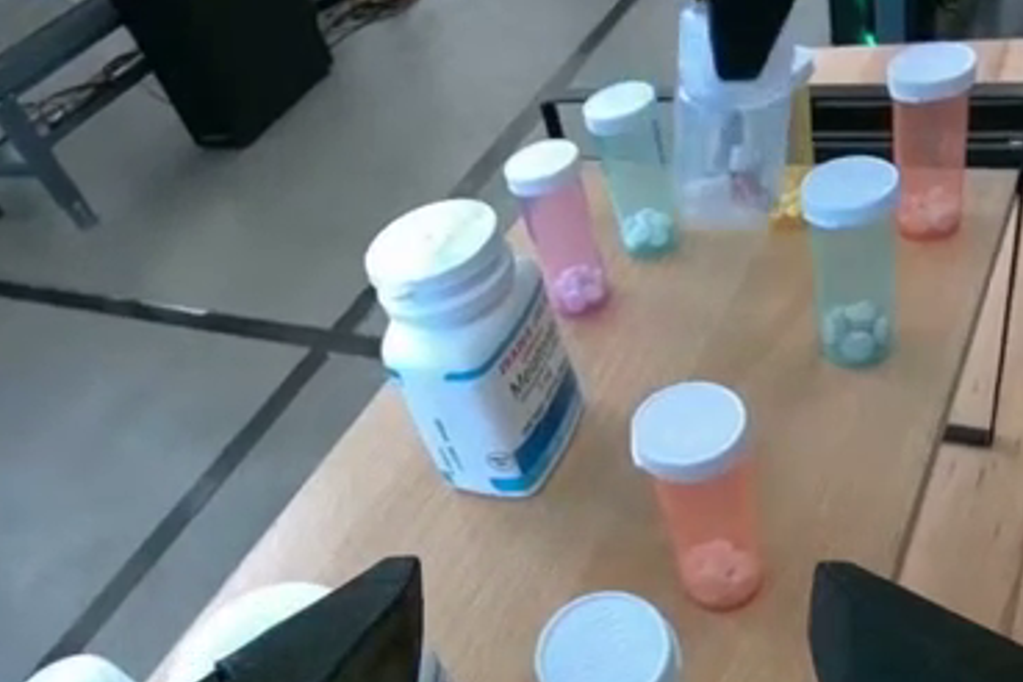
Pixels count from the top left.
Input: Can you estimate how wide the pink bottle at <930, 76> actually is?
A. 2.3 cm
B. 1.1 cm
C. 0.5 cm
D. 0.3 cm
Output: A.
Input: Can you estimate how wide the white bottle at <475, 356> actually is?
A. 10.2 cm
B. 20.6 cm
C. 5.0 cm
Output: C.
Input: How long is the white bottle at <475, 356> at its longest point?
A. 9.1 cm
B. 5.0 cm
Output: A.
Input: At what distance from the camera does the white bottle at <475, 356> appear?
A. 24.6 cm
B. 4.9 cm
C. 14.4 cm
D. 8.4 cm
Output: A.
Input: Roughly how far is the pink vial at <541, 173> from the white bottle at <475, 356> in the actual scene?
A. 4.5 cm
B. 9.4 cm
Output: B.
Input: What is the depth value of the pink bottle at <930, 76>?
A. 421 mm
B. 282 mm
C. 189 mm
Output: B.
